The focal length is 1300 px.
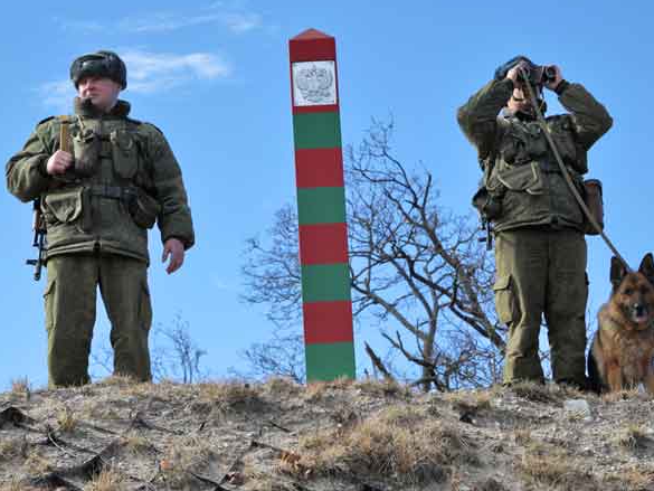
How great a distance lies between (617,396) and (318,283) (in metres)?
2.16

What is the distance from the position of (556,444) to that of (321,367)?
1.90 metres

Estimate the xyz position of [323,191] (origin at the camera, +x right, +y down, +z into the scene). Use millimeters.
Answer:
(-23, -374, 9110)

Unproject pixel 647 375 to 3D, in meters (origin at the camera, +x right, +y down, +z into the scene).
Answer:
(2.31, 0.93, 9.31)

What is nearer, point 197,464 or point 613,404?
point 197,464

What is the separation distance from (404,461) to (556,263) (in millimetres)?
2697

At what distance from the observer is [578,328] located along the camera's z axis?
9.19m

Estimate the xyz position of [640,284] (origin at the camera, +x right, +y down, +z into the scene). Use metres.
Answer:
(2.24, 0.28, 9.25)

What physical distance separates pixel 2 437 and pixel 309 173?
294 cm

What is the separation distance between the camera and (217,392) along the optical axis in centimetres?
790

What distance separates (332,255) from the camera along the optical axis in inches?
356

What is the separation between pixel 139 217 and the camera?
9033 mm

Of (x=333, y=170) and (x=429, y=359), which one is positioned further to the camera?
(x=429, y=359)

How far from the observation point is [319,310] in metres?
8.95

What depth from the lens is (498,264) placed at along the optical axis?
30.5 feet

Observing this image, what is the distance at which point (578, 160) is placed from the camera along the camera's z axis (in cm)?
942

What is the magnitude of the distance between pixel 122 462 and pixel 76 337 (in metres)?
1.96

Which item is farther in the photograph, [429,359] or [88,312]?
[429,359]

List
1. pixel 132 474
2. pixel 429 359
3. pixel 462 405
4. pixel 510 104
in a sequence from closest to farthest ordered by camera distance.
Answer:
1. pixel 132 474
2. pixel 462 405
3. pixel 510 104
4. pixel 429 359

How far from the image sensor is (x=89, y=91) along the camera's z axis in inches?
366

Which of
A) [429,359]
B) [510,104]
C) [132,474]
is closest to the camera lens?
[132,474]

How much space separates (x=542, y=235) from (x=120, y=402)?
3197 mm

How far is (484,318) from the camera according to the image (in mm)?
18026
